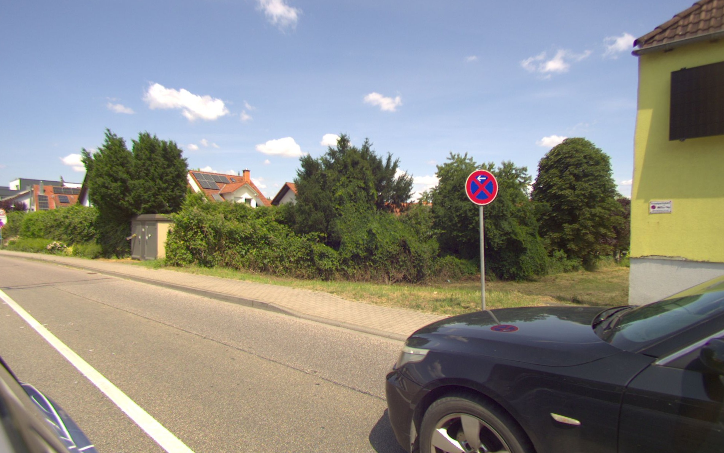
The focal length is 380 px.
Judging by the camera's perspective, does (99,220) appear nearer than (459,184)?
Yes

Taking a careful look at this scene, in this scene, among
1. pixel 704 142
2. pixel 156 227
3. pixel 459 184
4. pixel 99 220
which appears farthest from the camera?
pixel 459 184

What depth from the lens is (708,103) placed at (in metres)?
5.97

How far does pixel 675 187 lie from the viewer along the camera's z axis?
6.31m

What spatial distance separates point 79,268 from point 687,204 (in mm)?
20087

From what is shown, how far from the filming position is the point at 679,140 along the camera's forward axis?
6.31 metres

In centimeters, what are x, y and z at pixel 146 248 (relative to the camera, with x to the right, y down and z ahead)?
(-1032, 102, 1798)

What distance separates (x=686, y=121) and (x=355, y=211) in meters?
15.6

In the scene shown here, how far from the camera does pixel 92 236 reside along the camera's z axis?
22.6m

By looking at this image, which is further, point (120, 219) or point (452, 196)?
point (452, 196)

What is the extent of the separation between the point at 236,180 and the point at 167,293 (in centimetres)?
3923

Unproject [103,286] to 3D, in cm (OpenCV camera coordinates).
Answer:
(-758, 171, 1104)

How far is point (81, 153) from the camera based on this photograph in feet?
62.1

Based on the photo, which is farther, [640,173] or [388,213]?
[388,213]

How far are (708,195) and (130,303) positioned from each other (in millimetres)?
11026

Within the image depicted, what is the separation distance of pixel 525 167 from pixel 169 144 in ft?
85.7

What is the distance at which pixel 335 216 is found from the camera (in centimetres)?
1973

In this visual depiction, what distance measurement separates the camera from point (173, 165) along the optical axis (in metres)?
19.6

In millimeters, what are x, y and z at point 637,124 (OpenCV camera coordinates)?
(4789, -1724, 6678)

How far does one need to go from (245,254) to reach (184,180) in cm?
790

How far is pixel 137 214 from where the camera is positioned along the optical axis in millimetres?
18505

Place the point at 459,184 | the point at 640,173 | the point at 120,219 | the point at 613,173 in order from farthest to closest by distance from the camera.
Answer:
the point at 613,173 > the point at 459,184 > the point at 120,219 > the point at 640,173

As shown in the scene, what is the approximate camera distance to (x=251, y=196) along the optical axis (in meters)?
42.3
